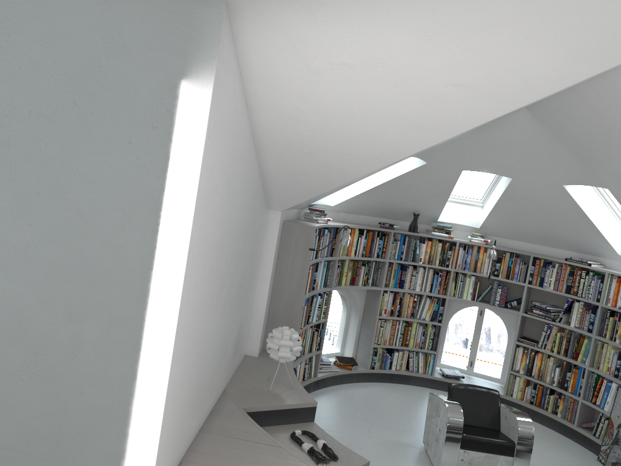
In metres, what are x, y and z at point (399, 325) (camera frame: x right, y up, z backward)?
(1.20, -1.46, -7.23)

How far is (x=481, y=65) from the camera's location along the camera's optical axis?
8.86 feet

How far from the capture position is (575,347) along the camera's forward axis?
6.51 m

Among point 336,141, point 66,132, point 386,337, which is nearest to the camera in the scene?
point 66,132

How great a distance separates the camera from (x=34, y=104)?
8.79ft

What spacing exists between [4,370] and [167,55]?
1811 millimetres

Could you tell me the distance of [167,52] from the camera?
2.62m

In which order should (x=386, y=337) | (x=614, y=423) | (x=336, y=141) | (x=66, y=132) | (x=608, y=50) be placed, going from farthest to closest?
(x=386, y=337) > (x=614, y=423) > (x=336, y=141) > (x=66, y=132) > (x=608, y=50)

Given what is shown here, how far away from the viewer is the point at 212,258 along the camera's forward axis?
3.22 metres

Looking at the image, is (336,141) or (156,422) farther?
(336,141)

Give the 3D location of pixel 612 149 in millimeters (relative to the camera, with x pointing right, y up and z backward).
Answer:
(2549, 567, -4532)

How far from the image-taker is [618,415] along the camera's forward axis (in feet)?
19.0

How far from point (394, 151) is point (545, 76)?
47.2 inches

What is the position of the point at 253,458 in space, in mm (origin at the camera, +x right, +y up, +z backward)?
(-366, -1557, -3467)

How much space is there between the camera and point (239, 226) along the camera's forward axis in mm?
3915

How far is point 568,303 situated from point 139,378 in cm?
558

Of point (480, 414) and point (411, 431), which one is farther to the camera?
point (411, 431)

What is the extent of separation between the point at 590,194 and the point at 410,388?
131 inches

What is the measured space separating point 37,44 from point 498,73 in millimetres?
2305

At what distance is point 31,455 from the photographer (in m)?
2.79

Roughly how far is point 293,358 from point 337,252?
2004mm

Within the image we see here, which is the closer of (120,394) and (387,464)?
(120,394)

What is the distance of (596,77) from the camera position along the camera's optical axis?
377 centimetres
